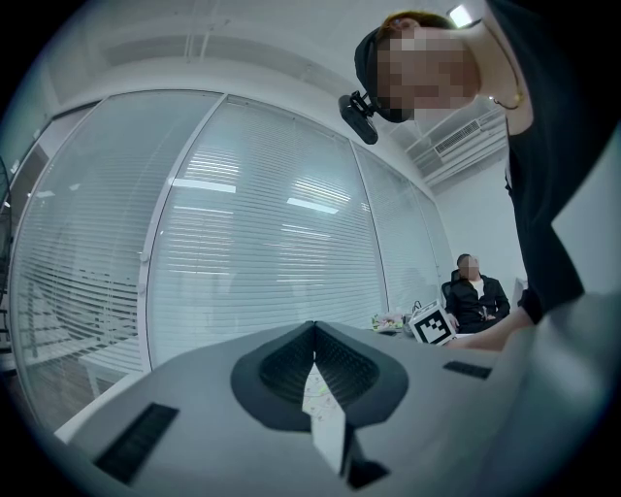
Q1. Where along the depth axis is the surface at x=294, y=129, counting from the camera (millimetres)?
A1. 875 mm or so.

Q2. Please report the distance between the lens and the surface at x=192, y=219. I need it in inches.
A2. The surface at x=192, y=219 sits about 17.6 in away.

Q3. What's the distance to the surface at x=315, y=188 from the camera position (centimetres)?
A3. I'd estimate 78.1 cm.

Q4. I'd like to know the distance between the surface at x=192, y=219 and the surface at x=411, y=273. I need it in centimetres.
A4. Looks like 139.0 cm.

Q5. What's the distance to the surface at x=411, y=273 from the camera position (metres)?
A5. Maybe 1.017 m.

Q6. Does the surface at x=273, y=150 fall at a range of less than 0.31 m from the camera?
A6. no

